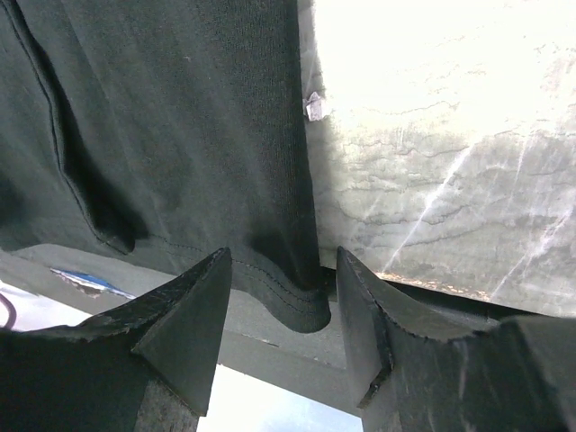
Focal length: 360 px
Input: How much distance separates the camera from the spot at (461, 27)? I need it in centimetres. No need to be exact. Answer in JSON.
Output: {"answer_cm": 9}
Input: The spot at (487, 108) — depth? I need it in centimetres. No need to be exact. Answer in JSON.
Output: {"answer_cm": 9}
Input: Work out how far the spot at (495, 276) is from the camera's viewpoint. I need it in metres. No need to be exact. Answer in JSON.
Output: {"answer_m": 0.12}
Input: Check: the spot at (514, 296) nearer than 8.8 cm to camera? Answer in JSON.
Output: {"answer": false}
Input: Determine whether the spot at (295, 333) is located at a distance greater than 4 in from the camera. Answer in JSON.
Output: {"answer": true}
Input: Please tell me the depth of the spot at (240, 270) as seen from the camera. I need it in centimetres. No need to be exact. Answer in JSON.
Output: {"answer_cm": 17}
